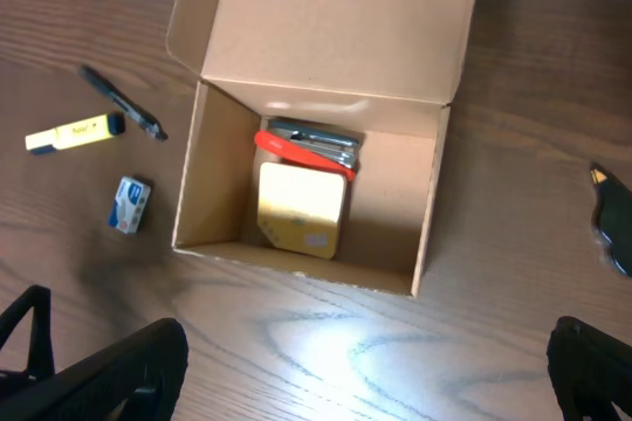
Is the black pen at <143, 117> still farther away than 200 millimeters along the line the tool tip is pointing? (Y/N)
Y

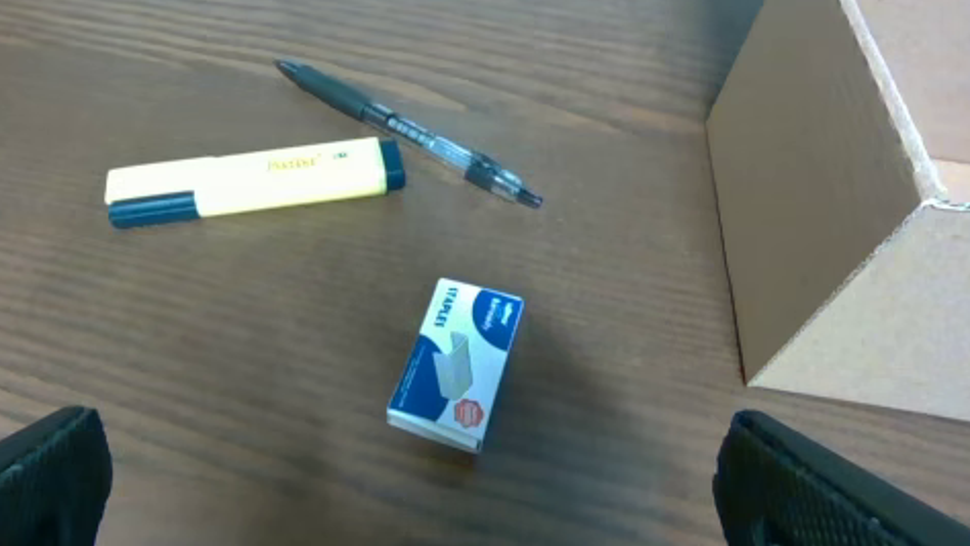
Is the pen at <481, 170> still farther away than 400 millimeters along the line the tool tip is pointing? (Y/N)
N

